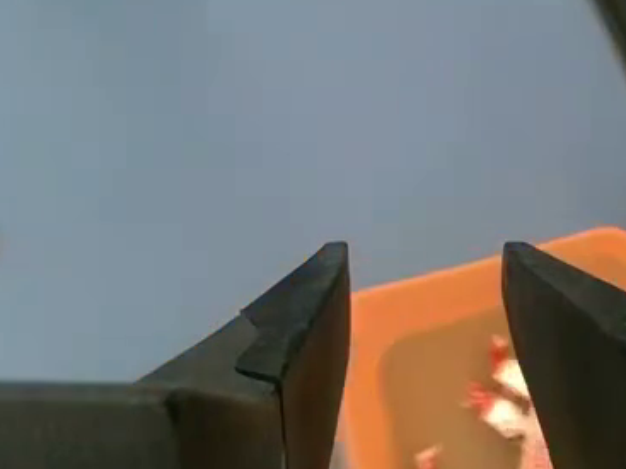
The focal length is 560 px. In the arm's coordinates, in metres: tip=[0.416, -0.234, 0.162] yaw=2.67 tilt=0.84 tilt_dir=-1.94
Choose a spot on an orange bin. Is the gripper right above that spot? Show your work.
Orange bin: pixel (427, 319)
Going straight down, the gripper lands at: (440, 388)
Error right in the image ≈ -0.004 m
Error up in the image ≈ 0.026 m
Image right, in the arm's axes = (cos(yaw), sin(yaw)) = (cos(2.67), sin(2.67)) = (-0.891, 0.454)
Image up, in the arm's axes = (-sin(yaw), cos(yaw)) = (-0.454, -0.891)
Move = error right × image right + error up × image up = -0.004 × (-0.891, 0.454) + 0.026 × (-0.454, -0.891) = (-0.008, -0.025) m
Target = tip + move = (0.416, -0.234) + (-0.008, -0.025) = (0.408, -0.259) m
Length of the move = √((-0.008)² + (-0.025)²) = 0.026 m
Lined up (within 0.02 m)? 0.026 ≥ 0.02, so no
